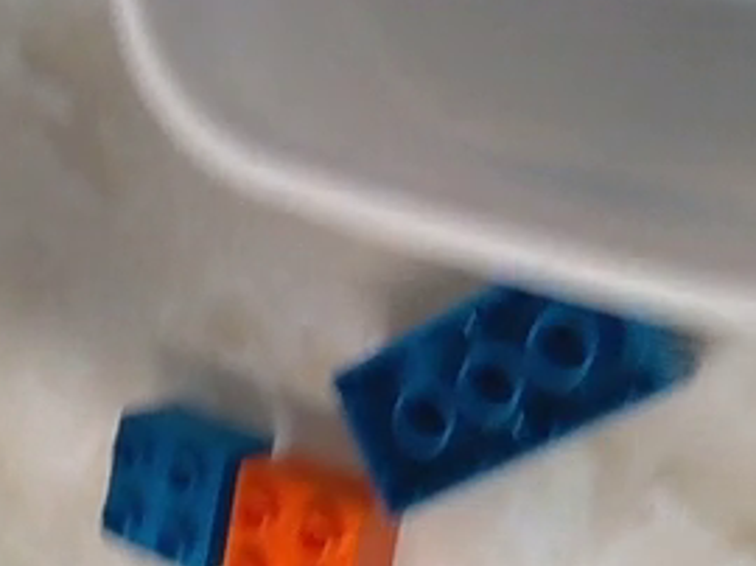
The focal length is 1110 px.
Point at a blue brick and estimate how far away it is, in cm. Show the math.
Pixel: (511, 371)
Opposite edges: (481, 296), (548, 444)
Apparent size = sqrt((548 - 481)**2 + (444 - 296)**2) = 162 px
Real size ~ 3.1 cm
Distance from the camera = focal length * real size / apparent size = 1110 * 3.1 / 162 = 21.2 cm
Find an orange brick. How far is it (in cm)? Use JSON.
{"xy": [312, 539], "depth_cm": 23.0}
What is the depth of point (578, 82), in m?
0.220
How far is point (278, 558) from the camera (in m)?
0.235
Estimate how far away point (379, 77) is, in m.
0.243
